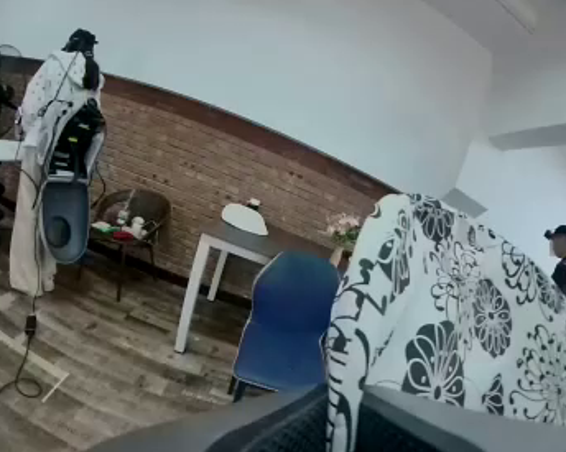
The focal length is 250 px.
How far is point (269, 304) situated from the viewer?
1181 mm

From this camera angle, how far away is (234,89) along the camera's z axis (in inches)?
70.55

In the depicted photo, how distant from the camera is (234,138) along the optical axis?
1.980 meters

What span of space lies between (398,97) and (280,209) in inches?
51.54

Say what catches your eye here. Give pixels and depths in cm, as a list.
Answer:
- chair [288, 318]: 118.9 cm
- cushion [463, 324]: 14.6 cm

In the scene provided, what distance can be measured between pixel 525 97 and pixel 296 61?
5.606 ft

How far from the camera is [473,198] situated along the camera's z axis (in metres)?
1.716

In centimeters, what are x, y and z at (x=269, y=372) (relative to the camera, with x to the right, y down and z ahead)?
(-7.8, 60.6, 94.0)

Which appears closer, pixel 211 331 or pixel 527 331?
pixel 527 331

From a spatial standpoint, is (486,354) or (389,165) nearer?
(486,354)

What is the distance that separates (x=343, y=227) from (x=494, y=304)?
3.888 ft

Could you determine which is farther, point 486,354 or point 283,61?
point 283,61

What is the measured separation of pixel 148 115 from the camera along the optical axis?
1977mm

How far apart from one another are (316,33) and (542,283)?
218.8 centimetres

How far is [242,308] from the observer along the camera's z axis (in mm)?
2127

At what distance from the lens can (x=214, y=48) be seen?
1.748 meters

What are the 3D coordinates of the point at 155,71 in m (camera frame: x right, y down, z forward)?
(-1.016, -1.201, 1.779)

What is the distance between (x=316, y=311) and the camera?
1194mm
